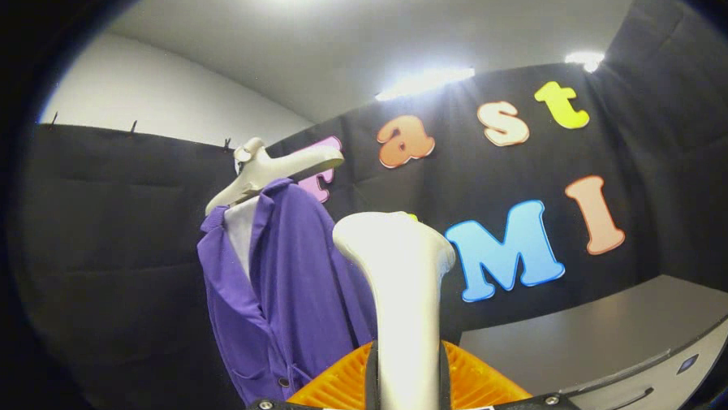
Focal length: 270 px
- What depth does the camera see the purple shirt at (284, 291) at (mm)? Roughly is fine. Just the number.
= 374
- I'd like the distance from the camera to the white garment steamer at (406, 331). Report lengths in mm. Roughly is fine. Just the number.
= 111
- how much further is the spot at (418, 79) than the grey cabinet at (609, 331) from the cam
Report lengths in mm. Roughly is fine. Just the number.
= 2301
- What distance is the spot at (250, 284) from the camera at (mm)? Roughly is fine. Just the number.
= 419
- Measure how far the purple shirt at (284, 291) and the grey cabinet at (609, 331) are from each other. Report lengths in mm. Roughly is fine. Just the number.
= 541
- What's the range from the camera to the spot at (318, 309) (mm)? Roughly is fine. Just the number.
= 355
- Can you measure the spot at (203, 131) to the white garment steamer at (406, 331) (mm)? Roughly is fine. Just the number.
= 2079
